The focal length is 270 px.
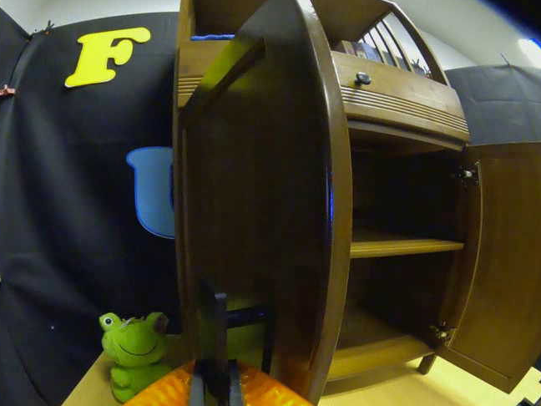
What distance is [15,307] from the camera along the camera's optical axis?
0.505m

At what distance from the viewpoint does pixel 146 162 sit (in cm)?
72.6

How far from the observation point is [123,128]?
2.316ft

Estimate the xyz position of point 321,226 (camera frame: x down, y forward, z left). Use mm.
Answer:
(10, 104, -20)

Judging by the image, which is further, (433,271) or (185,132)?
(433,271)

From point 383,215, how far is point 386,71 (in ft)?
1.604

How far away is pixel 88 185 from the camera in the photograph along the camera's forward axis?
673 millimetres

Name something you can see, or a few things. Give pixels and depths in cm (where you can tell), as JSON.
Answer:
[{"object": "thin dark handle", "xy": [212, 324]}, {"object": "green plush frog", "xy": [133, 352], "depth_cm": 39.1}]

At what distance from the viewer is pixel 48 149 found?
0.607 metres

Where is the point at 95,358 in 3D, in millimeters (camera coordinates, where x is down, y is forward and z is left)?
(645, 662, 620)

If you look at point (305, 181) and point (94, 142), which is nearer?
point (305, 181)

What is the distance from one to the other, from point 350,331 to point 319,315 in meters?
0.634

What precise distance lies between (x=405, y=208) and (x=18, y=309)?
126.0 cm

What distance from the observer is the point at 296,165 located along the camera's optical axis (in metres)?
0.118

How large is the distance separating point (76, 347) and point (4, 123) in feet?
3.169

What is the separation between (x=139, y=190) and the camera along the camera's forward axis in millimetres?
724

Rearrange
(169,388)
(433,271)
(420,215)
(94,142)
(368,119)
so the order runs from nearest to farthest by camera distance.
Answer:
(169,388)
(368,119)
(433,271)
(420,215)
(94,142)

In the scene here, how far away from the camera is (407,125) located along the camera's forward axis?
0.410 metres
